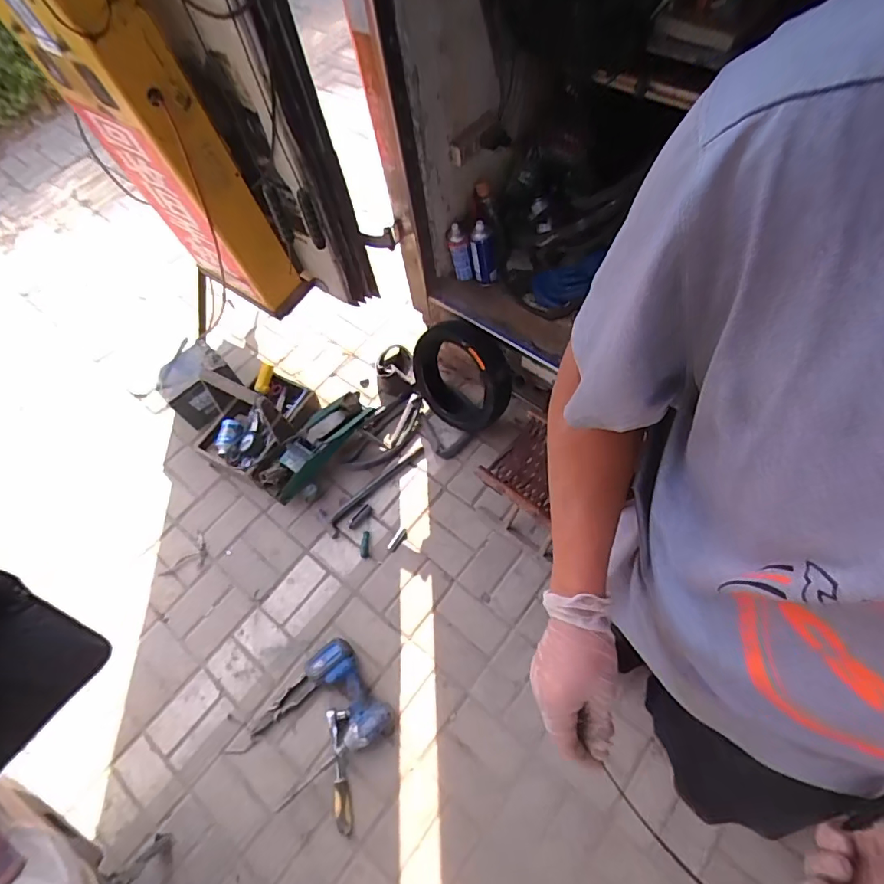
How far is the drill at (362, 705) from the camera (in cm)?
121.4
